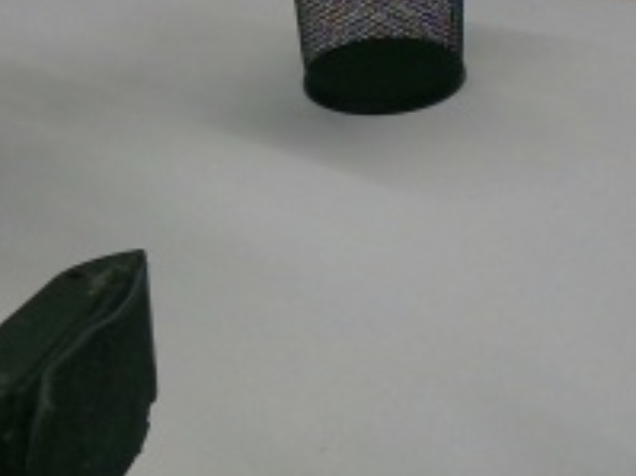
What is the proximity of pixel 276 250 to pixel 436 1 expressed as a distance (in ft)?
0.452

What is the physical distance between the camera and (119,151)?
32.7 centimetres

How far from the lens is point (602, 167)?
10.66 inches

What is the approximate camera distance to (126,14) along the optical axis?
48.6 cm

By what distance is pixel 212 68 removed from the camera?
15.58 inches

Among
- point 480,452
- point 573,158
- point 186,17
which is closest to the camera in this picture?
point 480,452

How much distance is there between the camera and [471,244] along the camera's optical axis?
9.55 inches

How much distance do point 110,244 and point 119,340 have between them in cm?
19.6

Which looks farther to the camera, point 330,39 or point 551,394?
point 330,39

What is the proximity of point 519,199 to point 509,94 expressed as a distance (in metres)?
0.090

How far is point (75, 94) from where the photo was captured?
0.385 m

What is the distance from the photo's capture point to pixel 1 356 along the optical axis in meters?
0.068

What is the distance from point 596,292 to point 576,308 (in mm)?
10

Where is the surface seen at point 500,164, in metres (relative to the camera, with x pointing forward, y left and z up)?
(0.281, -0.075, 0.030)

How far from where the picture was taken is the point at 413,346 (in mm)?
207

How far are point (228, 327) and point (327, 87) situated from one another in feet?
0.500

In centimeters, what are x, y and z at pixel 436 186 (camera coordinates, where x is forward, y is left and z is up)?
(27.4, -4.7, 2.0)

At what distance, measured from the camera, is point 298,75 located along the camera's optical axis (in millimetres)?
375

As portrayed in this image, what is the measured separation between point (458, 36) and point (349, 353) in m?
0.186

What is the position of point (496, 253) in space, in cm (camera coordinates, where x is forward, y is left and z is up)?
(23.7, -6.2, -0.6)

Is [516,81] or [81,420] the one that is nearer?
[81,420]

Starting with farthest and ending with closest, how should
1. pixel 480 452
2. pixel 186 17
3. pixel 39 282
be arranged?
pixel 186 17
pixel 39 282
pixel 480 452

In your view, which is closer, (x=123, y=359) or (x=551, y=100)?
(x=123, y=359)
